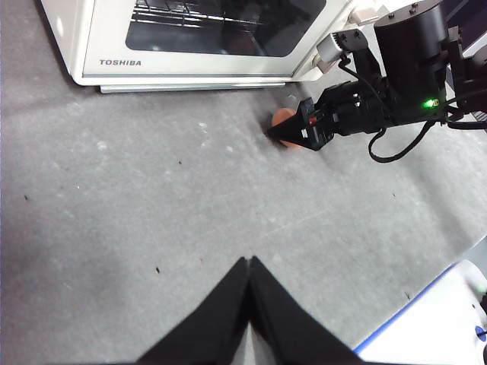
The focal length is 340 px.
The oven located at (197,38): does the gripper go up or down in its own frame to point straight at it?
Move the gripper up.
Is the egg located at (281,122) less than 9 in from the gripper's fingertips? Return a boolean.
False
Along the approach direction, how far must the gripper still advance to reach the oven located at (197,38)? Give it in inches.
Still 11.3 in.
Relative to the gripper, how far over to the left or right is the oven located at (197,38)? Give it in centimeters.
Just about 5.5 cm left.
